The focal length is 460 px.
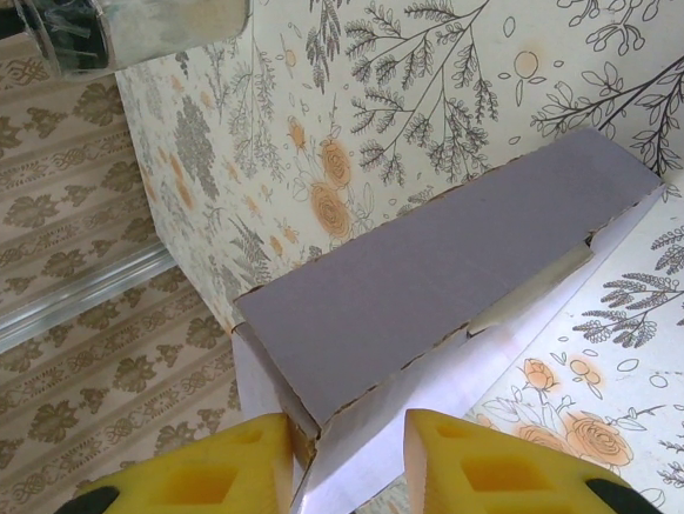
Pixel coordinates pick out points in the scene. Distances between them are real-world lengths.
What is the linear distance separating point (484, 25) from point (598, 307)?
11.5 cm

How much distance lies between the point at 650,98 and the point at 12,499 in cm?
88.3

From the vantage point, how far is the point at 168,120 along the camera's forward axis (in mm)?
487

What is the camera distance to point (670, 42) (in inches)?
4.82

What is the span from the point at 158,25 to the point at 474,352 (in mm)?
235

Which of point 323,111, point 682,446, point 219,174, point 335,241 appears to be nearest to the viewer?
point 682,446

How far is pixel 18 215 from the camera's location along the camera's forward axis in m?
0.649

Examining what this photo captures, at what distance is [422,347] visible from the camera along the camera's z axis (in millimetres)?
88

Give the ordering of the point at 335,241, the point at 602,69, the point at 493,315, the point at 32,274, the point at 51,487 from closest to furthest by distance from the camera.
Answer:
the point at 493,315, the point at 602,69, the point at 335,241, the point at 51,487, the point at 32,274

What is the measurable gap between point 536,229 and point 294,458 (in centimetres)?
7.8

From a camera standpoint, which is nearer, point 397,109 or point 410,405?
point 410,405

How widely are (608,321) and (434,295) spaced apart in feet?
0.396

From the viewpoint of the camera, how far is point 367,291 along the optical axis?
0.310ft

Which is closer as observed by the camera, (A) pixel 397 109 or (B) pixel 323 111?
(A) pixel 397 109

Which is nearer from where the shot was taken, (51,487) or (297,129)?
(297,129)

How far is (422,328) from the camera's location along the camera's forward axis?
9.0 cm

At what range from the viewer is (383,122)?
227 millimetres

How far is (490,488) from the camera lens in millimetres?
72

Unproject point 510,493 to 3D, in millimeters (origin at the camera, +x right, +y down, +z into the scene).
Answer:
(23, 32, 60)

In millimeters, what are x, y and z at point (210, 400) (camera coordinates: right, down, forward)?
(-227, 248, 792)

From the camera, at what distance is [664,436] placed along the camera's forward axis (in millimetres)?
183

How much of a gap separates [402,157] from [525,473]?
17.9 cm

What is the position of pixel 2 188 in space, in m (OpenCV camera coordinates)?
(-0.449, -0.090, 0.604)
